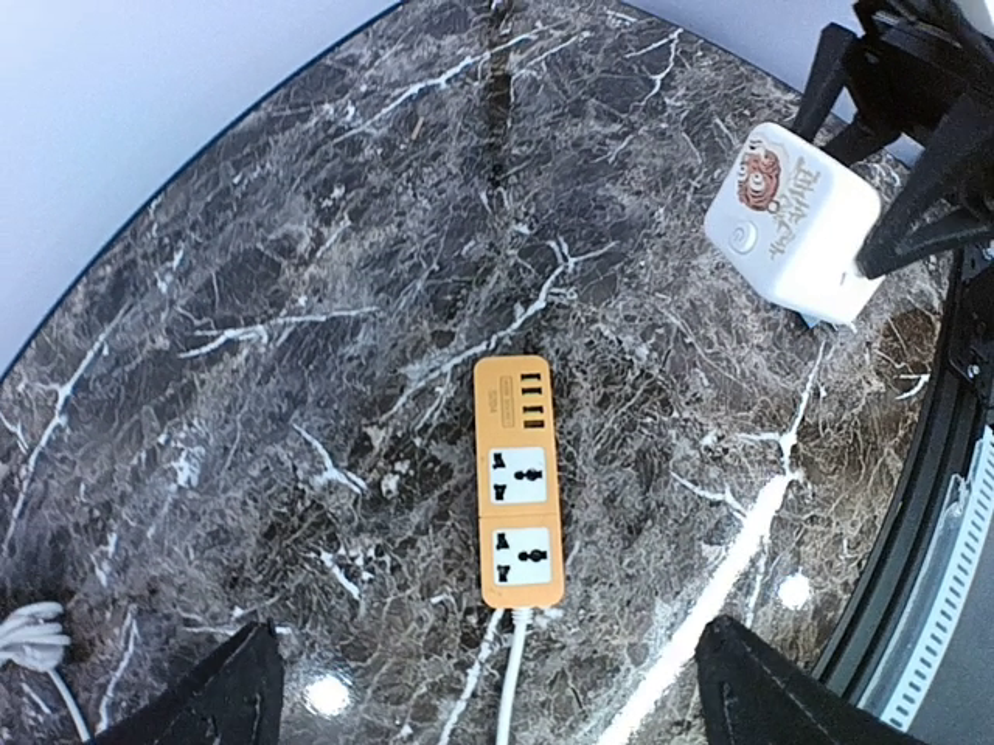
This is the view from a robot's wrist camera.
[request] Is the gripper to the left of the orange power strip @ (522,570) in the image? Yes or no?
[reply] Yes.
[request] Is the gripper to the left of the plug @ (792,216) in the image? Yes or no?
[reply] Yes.
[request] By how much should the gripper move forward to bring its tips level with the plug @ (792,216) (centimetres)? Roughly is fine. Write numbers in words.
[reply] Ten centimetres.
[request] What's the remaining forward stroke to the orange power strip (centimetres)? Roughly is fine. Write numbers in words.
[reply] Seventeen centimetres.
